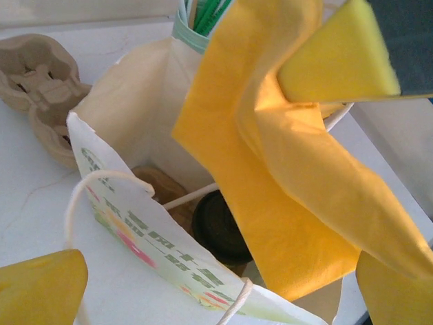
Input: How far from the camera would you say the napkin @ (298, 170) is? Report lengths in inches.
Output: It's roughly 3.8 in from the lens.
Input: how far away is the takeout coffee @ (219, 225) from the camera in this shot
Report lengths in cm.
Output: Approximately 29.1 cm.
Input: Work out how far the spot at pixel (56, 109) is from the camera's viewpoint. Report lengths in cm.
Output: 36.9 cm from the camera.
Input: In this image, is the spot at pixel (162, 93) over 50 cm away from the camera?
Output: no
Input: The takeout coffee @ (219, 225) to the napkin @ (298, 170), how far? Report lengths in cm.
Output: Best guess: 20.5 cm.
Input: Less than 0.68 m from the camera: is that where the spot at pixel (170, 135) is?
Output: yes
